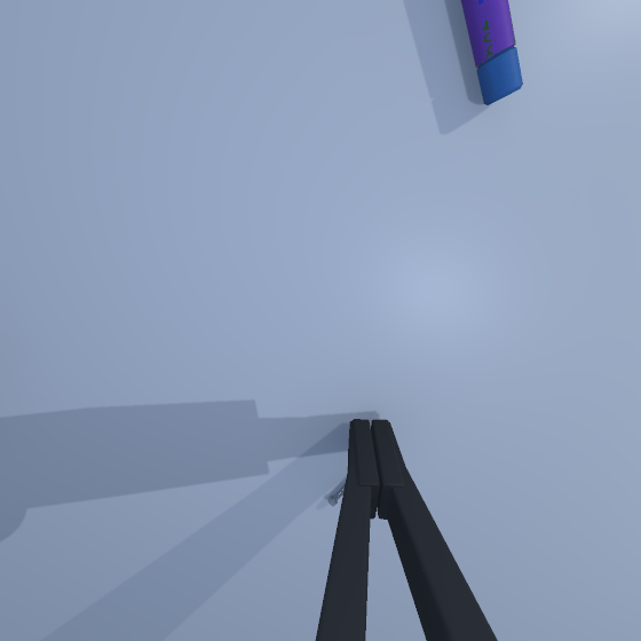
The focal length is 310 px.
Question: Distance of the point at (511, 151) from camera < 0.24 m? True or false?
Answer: true

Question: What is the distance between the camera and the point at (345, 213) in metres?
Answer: about 0.118 m

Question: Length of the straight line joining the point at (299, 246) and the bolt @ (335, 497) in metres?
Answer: about 0.125 m

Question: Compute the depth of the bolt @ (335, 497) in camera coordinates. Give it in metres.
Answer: about 0.158 m

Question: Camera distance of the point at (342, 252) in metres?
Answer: about 0.123 m

